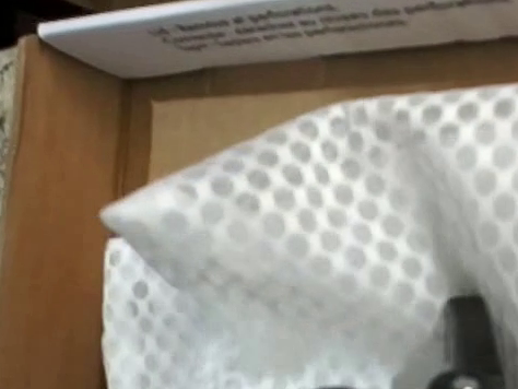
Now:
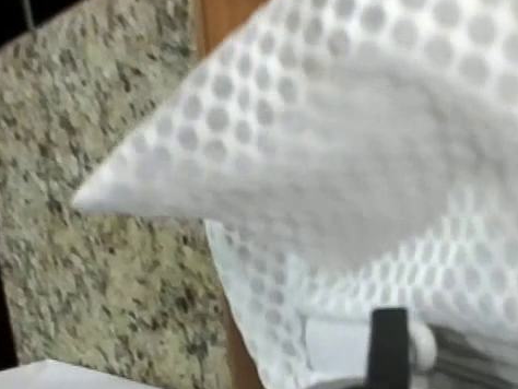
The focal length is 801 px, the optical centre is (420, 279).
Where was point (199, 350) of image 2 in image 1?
out of view
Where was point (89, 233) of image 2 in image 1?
out of view
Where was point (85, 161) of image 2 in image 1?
out of view
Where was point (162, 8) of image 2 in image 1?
out of view
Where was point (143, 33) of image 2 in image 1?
out of view
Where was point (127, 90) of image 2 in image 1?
out of view
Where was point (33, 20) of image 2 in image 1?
out of view
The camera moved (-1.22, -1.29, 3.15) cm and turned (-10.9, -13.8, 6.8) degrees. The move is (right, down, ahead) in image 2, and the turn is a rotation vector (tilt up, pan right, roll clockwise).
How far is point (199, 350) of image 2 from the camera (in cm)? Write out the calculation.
Same point in image 1: out of view, so can't triangulate
Depth ≈ 33.6 cm
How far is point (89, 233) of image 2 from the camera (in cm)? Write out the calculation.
Same point in image 1: out of view, so can't triangulate
Depth ≈ 38.3 cm
